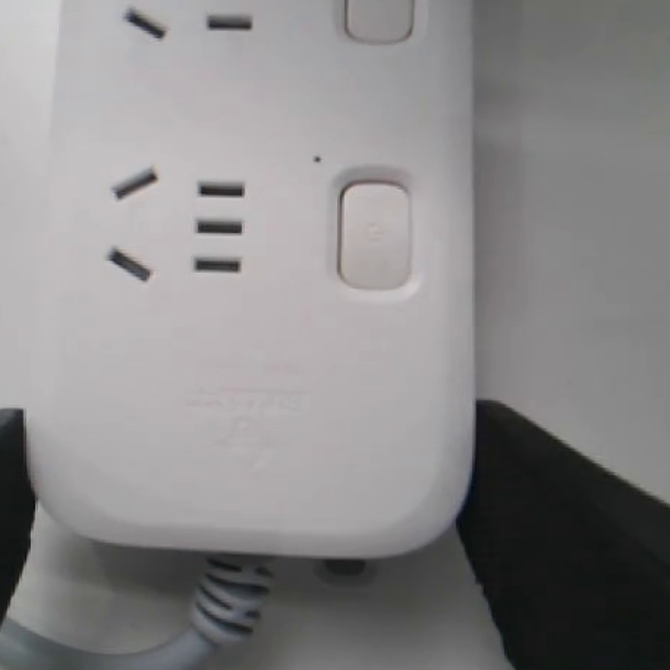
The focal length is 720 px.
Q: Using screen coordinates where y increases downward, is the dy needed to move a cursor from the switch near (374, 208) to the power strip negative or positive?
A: positive
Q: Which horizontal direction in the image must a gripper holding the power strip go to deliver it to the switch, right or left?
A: right
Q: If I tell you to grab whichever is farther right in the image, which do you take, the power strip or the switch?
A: the switch
